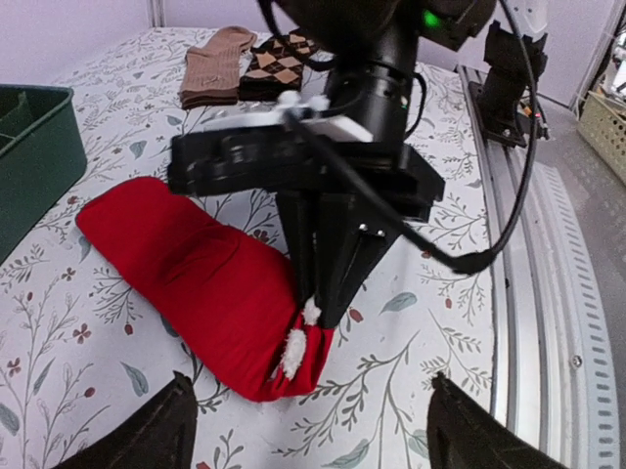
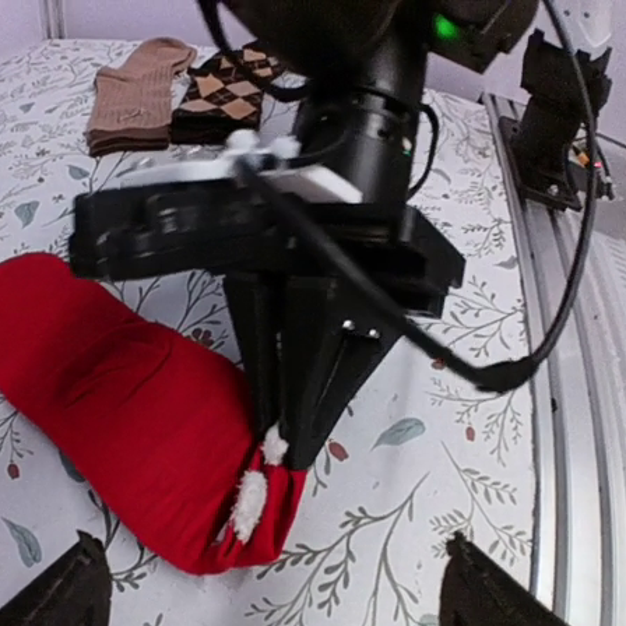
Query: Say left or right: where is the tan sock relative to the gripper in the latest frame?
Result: left
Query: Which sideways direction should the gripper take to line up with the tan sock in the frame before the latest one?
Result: left
